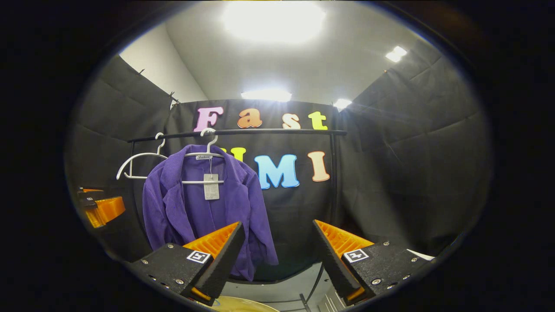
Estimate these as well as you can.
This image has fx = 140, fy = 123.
From the camera, how far is point x=207, y=135 (centimeters)? A rough figure will do. Answer in JSON.
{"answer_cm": 40}
Find the distance between point x=262, y=81 and the camera. (in centimeters) A rough figure will do. Answer in JSON.
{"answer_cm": 242}
Which of the two, point x=315, y=201 or point x=171, y=173, is further from the camera? Answer in JSON.
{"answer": "point x=315, y=201"}
Can you tell how far point x=184, y=142 is from the camera (centimeters)? A rough figure will do. Answer in JSON.
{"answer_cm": 100}
Could you estimate how far point x=314, y=62 is from the camera (centimeters)? A rough figure will do. Answer in JSON.
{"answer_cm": 175}
Guess how far point x=272, y=63 is from the lens. (in centimeters) A rough figure will do. Answer in JSON.
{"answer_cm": 186}
What is the direct line distance between point x=171, y=173 and point x=207, y=135 (centimeters)? A rough figure will do. Answer in JSON.
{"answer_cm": 19}
